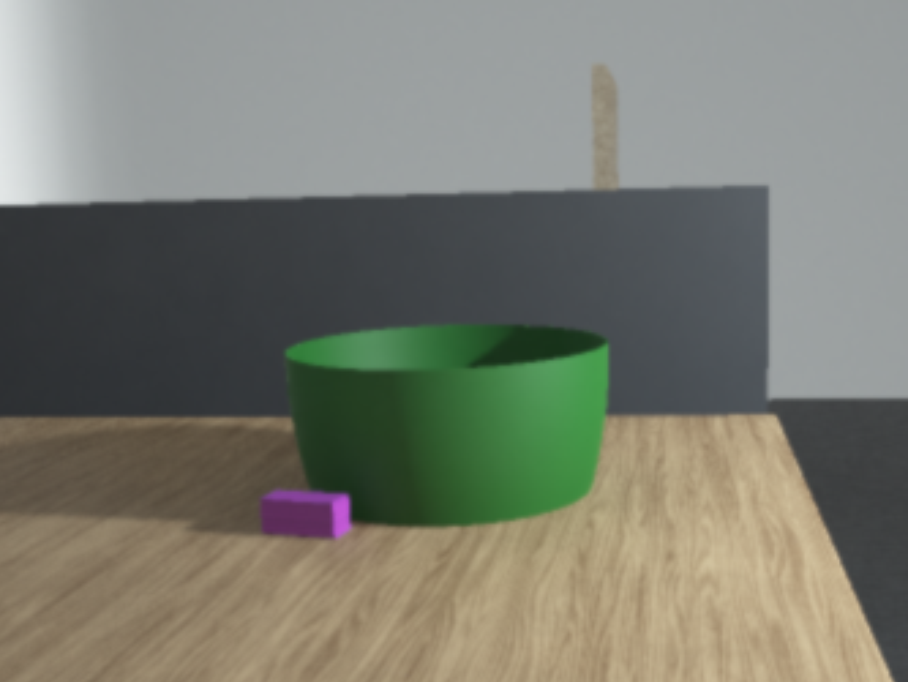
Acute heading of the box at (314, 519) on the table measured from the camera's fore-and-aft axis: 67 degrees
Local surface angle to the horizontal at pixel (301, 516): 89 degrees
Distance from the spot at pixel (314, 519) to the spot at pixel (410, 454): 8.2 cm
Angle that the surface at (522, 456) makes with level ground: 82 degrees
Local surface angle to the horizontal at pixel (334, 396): 88 degrees
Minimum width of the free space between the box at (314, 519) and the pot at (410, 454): 1.3 cm
